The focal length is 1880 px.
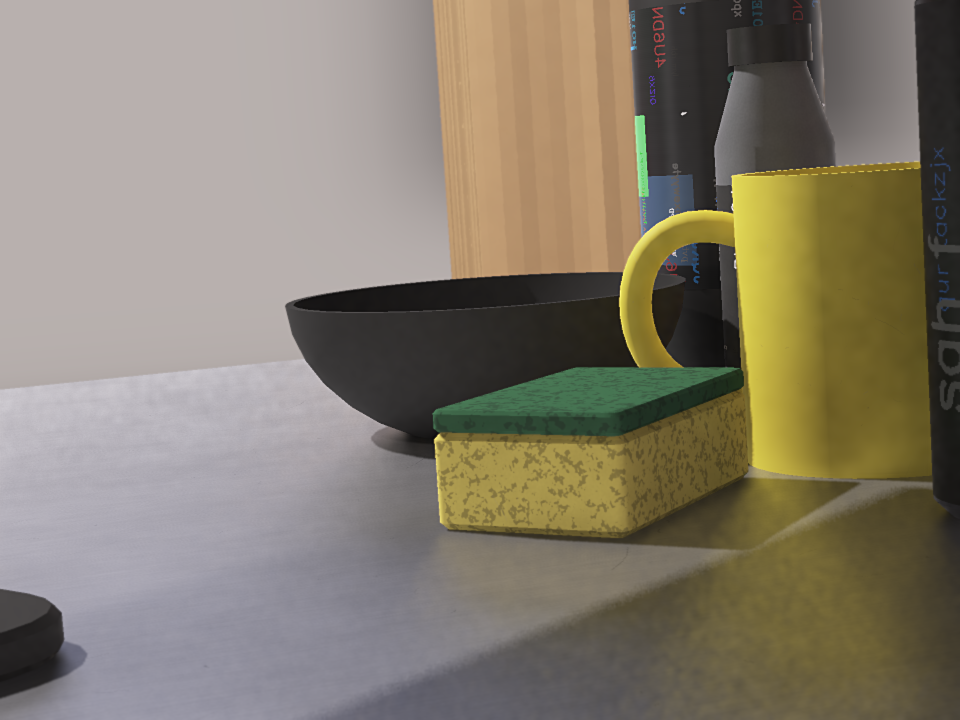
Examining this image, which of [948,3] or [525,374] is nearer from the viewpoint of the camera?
[948,3]

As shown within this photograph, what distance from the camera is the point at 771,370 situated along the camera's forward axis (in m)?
0.552

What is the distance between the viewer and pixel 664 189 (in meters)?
0.738

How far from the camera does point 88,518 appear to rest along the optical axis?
0.555 metres

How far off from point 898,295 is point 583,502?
4.59 inches

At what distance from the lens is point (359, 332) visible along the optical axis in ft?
2.047

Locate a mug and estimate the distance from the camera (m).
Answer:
[815, 316], 0.537 m

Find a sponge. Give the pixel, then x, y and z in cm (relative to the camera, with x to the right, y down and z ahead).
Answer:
[590, 450], at (2.8, 2.3, 47.8)

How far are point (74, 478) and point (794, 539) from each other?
268mm

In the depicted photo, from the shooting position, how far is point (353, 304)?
72.5 centimetres

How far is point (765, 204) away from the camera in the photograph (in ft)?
1.790

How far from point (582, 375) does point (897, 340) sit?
3.58 inches

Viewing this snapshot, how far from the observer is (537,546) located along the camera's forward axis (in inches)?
18.76

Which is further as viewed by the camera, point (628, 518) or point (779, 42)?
point (779, 42)

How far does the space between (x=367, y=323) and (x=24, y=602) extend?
23.1 centimetres

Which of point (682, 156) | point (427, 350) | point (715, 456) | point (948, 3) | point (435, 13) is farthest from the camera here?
point (435, 13)

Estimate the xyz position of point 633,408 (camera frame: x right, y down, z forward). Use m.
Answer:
(0.039, 0.012, 0.482)

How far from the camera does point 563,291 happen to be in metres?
0.740

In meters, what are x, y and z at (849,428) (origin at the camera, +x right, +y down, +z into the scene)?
(0.105, 0.020, 0.537)
